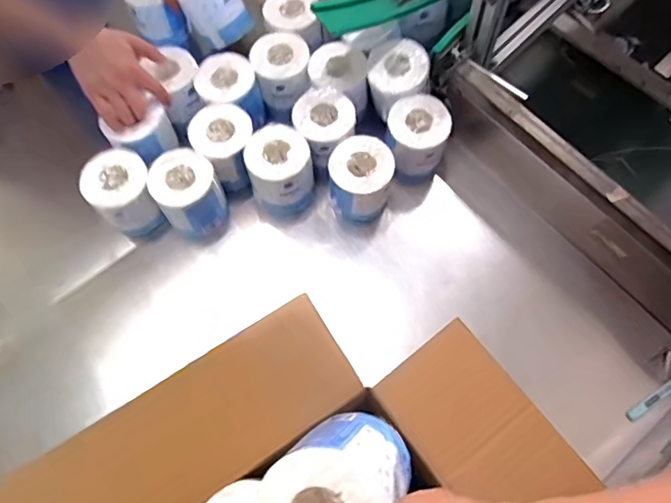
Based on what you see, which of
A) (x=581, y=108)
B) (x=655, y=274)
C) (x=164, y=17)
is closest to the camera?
(x=655, y=274)

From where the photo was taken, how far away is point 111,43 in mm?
833

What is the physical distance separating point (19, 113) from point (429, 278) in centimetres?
84.3

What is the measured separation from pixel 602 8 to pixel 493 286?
1868 millimetres

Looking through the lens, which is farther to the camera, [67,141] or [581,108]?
[581,108]

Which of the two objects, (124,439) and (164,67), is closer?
(124,439)

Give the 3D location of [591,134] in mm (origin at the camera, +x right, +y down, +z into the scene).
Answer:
(991, -452, 2121)

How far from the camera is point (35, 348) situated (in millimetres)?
855

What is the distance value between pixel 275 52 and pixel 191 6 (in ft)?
0.639

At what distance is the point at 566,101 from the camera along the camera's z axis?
206.3cm

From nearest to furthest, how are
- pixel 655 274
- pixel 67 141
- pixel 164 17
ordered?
pixel 655 274 → pixel 164 17 → pixel 67 141

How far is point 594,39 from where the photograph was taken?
210.9cm

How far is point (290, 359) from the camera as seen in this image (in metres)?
0.747

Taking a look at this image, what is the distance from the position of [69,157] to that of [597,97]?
5.965 ft

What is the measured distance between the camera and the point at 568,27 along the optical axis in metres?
2.035

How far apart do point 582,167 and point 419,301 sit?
1.048 ft

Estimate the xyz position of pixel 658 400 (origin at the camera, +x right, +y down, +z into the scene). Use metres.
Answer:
(0.474, 0.219, 0.802)

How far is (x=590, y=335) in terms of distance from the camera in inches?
39.59

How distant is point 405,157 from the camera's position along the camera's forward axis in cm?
89.2

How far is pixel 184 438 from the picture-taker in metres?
0.674

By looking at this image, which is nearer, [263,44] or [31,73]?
[263,44]

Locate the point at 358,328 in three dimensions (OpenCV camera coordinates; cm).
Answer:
(3.9, 12.9, 92.9)

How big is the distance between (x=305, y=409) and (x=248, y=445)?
8.6 cm
